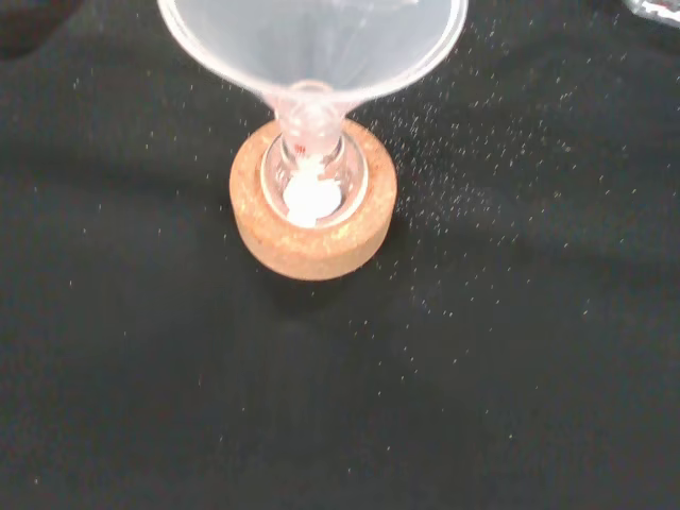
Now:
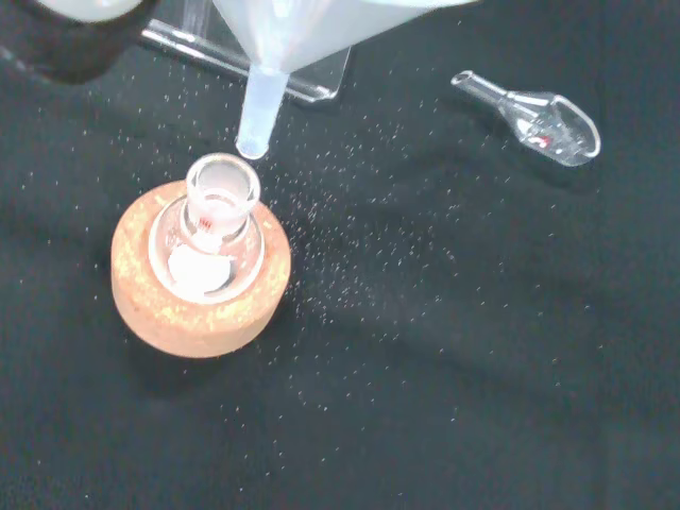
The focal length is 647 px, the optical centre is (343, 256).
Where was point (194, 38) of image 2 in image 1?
out of view
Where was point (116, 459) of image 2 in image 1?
[264, 376]
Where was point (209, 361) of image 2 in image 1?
[333, 282]
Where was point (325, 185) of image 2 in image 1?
[424, 97]
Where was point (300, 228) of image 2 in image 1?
[403, 145]
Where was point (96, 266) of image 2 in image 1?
[220, 208]
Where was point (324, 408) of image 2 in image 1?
[449, 314]
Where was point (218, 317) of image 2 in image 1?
[333, 239]
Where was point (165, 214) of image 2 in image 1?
[270, 150]
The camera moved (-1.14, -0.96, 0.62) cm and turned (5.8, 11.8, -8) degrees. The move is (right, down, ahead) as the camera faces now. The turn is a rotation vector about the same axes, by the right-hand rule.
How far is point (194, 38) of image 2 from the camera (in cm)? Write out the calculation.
Match in image 1: out of view, so can't triangulate
Depth ≈ 38.7 cm
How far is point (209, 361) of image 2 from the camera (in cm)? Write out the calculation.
Match in image 1: (333, 282)
Lens distortion: small
With the camera's turn undone = (333, 282) rotated by (-5.8, -11.8, 8) degrees = (189, 338)
Disparity in y = 338 − 361 = -23 px
Pixels from centre = 338 − 256 = 82 px
Depth = (focal length × move down − pixels from centre × move ahead) ÷ disparity = (647 × (-0.96) − 82 × 0.62) ÷ (-23) = (-621.12 − 50.84) ÷ (-23) = -671.96 ÷ (-23) = 29.2 cm
